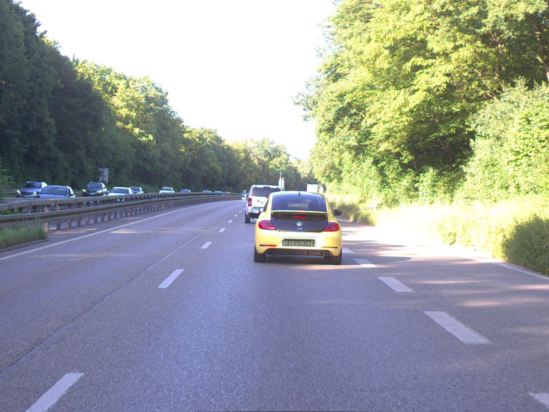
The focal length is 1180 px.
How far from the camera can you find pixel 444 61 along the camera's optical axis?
52064 mm

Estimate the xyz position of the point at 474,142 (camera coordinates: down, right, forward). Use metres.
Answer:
(-3.40, 10.77, 63.32)

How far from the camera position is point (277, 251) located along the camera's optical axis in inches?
888

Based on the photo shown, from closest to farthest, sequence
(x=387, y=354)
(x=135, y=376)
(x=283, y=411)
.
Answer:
(x=283, y=411)
(x=135, y=376)
(x=387, y=354)

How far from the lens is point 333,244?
73.4 ft

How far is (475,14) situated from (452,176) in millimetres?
17195

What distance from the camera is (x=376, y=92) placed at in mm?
55643

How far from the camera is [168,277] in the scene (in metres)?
18.8

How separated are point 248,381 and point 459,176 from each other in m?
51.6

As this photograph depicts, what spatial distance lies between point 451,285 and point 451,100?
36002 mm

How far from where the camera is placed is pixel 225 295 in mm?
16338

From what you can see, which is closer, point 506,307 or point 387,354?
point 387,354

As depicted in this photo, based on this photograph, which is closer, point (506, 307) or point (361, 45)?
point (506, 307)

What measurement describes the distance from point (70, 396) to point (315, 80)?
67.7 m

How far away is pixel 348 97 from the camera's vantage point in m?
61.6

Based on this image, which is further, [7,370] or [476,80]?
[476,80]

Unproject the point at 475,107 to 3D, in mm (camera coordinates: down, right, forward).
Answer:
(-4612, 9507, 55493)

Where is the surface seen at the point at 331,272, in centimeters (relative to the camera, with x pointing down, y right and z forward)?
(120, 104, 2140)

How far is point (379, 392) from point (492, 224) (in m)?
24.4

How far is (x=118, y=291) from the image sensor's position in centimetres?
1644

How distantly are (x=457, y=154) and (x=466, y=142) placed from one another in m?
3.79

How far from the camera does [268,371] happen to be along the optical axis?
384 inches

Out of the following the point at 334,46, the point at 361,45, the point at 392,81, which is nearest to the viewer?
the point at 392,81
